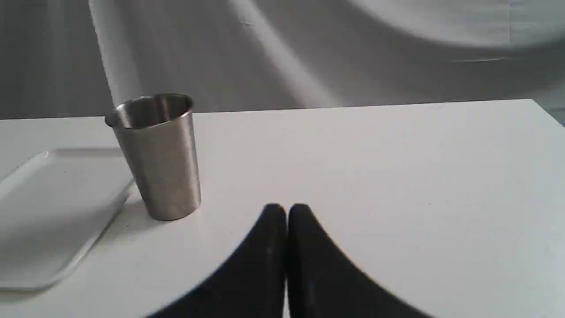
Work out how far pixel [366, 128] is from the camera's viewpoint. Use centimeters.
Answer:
It's 62.2 centimeters away.
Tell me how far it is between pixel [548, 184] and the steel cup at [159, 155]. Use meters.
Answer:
It's about 0.434 meters.
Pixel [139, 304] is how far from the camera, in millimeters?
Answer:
The depth is 338 millimeters.
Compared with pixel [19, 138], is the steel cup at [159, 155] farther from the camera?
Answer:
No
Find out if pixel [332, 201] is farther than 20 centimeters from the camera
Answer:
Yes
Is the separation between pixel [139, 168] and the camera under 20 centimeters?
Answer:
No
